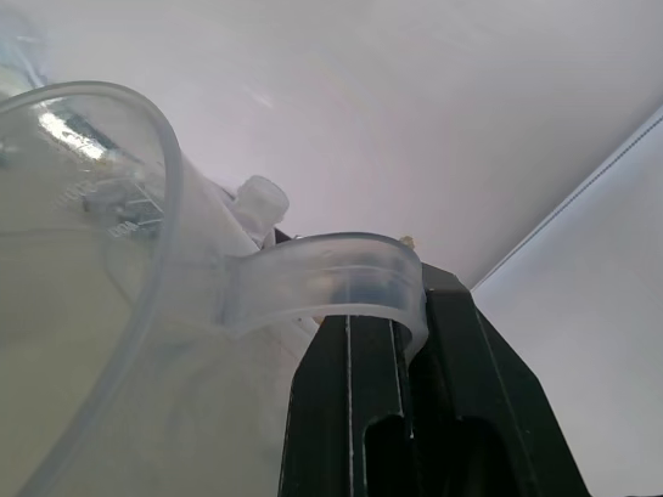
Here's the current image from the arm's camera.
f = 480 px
**Question:** Could you estimate how far the point at (428, 13) is from the camera (m)? Number only.
**Answer:** 0.67

**Question:** From the camera, how far is the point at (490, 248) (m)? Number only.
**Answer:** 0.88

**Question:** Camera distance of the point at (302, 288) (m)? Number only.
**Answer:** 0.08

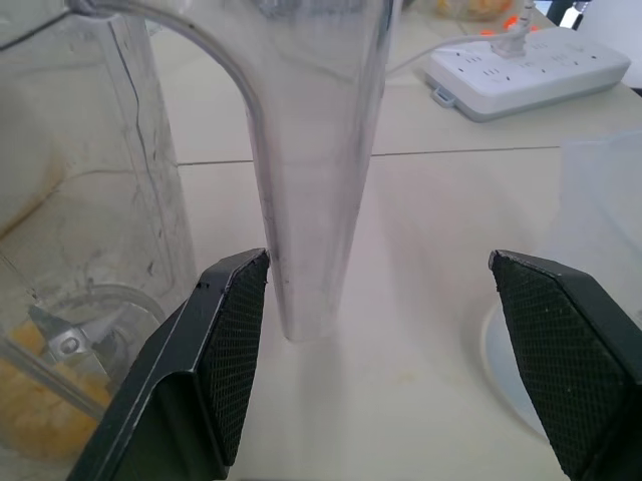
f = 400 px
**Question:** Could you estimate how far the point at (234, 260) is from the camera (m)? Number only.
**Answer:** 0.09

**Question:** From the camera, how far is the point at (356, 408) (m)? Number only.
**Answer:** 0.17

**Question:** Camera distance of the point at (415, 88) (m)? Number only.
**Answer:** 0.35

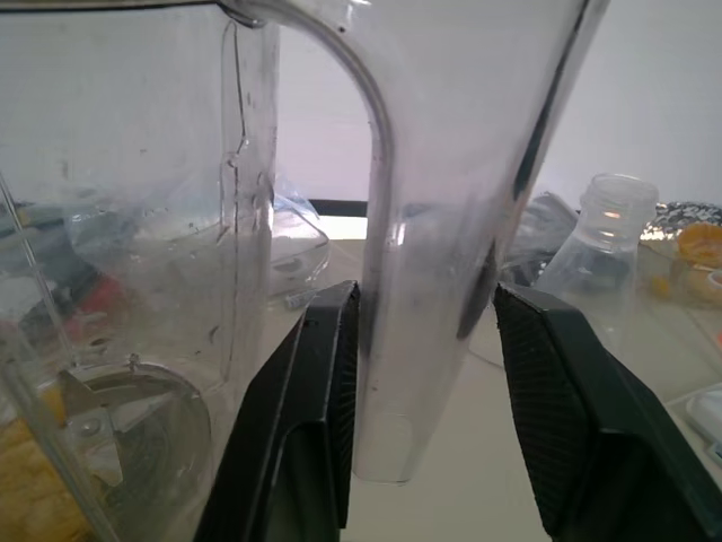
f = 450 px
**Question:** Could you estimate how far the point at (309, 341) is from the camera (m)? Number only.
**Answer:** 0.07

**Question:** From the camera, how far is the point at (579, 283) (m)? Number only.
**Answer:** 0.38

**Question:** Camera distance of the point at (402, 356) (m)? Number only.
**Answer:** 0.10

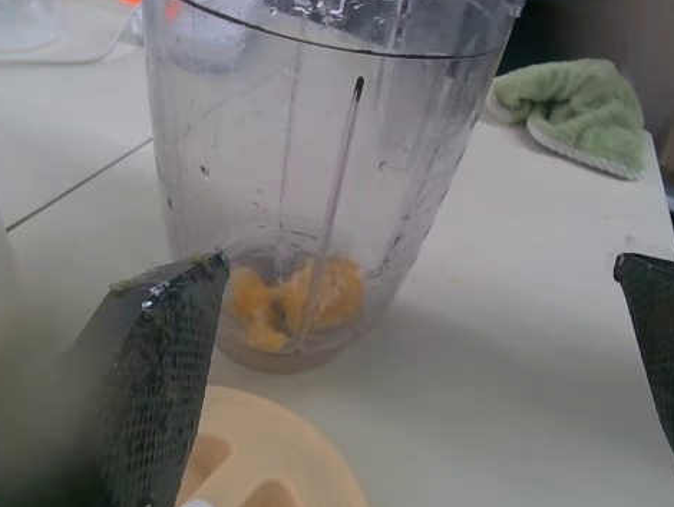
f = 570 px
**Question:** Could you estimate how far the point at (512, 128) is from the camera (m)? Number only.
**Answer:** 0.53

**Question:** From the camera, how far is the point at (278, 299) (m)? Number only.
**Answer:** 0.22

**Question:** Camera distance of the point at (461, 145) (m)? Number only.
**Answer:** 0.20

